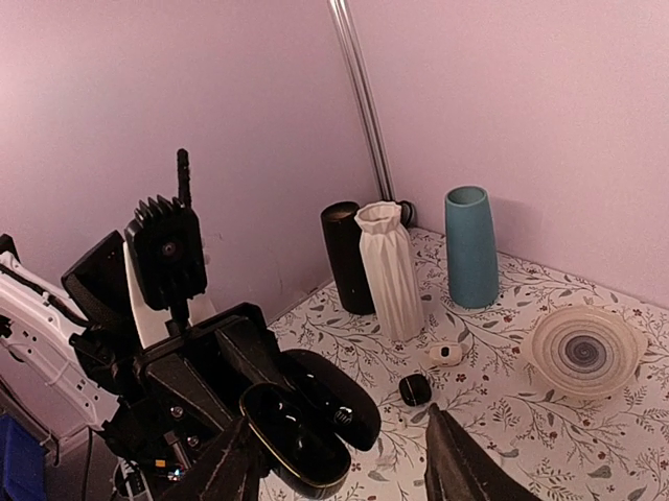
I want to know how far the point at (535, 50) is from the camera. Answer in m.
About 0.456 m from the camera.
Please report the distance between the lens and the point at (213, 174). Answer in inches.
Around 26.1 in.
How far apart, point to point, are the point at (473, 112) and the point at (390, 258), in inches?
It's about 13.7 in.
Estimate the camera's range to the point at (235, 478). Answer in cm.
The camera is 7.5 cm from the point at (235, 478).
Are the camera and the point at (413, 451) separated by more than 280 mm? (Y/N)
Y
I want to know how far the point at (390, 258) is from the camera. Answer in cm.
The point at (390, 258) sits about 51.9 cm away.
